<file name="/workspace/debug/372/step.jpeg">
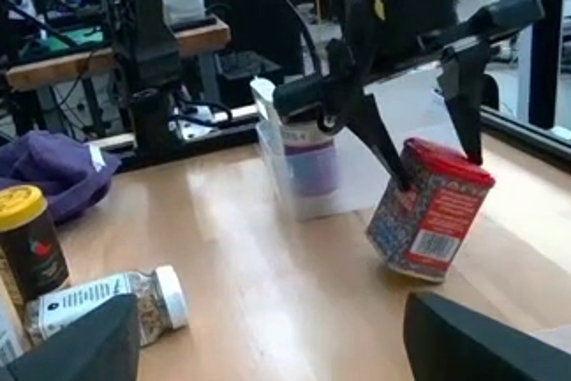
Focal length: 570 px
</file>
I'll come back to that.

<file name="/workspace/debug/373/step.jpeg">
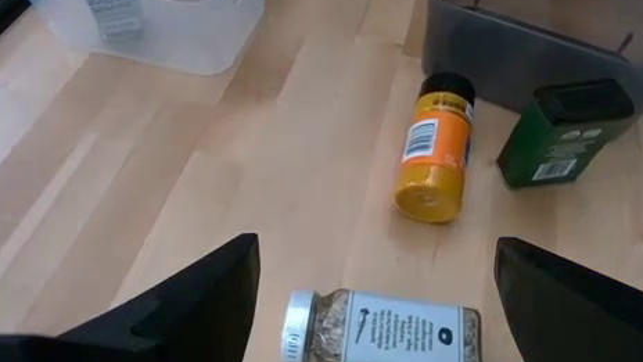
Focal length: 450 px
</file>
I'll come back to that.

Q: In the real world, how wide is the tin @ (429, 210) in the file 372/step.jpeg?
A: ~0.07 meters
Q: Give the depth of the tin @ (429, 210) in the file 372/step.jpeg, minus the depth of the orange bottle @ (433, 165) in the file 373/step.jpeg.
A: 0.09 meters
